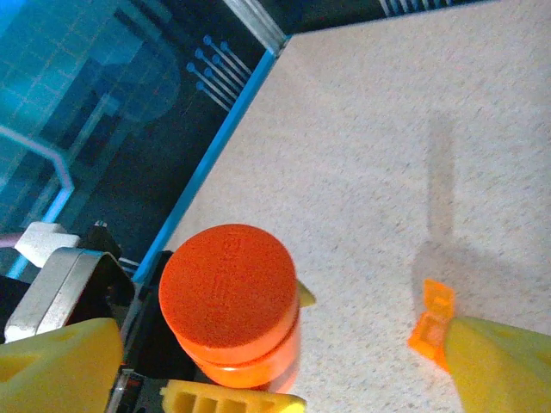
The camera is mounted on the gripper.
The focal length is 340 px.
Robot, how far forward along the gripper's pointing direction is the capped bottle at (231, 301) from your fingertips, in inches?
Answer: About 0.9 in.
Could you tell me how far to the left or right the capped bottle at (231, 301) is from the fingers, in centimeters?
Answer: Best guess: 1.7 cm to the left.
